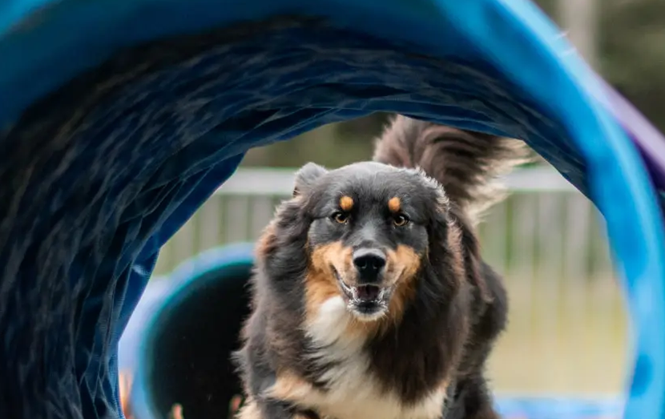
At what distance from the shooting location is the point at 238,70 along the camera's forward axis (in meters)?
3.80

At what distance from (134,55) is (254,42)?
0.94 feet

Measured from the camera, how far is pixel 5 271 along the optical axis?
354cm

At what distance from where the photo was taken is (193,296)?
7.17m

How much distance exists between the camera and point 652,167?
2696 mm

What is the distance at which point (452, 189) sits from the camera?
564cm

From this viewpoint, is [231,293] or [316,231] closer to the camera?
[316,231]

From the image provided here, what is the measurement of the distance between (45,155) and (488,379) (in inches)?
111

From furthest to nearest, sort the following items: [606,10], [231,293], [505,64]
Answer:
[606,10] → [231,293] → [505,64]

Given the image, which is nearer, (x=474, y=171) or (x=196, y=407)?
(x=474, y=171)

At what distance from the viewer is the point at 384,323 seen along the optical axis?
516cm

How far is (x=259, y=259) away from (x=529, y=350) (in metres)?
6.31

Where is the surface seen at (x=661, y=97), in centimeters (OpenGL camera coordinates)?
(559, 190, -2812)

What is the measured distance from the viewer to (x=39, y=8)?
2715 mm

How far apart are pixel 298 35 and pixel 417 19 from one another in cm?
68

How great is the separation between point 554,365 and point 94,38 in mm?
8591

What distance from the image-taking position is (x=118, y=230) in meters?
4.39

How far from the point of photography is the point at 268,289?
17.6 ft

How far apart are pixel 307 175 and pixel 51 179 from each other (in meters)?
1.74

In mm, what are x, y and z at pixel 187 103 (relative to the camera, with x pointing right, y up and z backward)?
(-341, 248, -3908)

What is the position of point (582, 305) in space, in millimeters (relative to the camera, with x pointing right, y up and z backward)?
(1734, -666, -11368)

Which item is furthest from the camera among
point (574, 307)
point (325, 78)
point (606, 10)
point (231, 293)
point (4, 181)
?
point (606, 10)

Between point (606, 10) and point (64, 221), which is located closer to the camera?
point (64, 221)
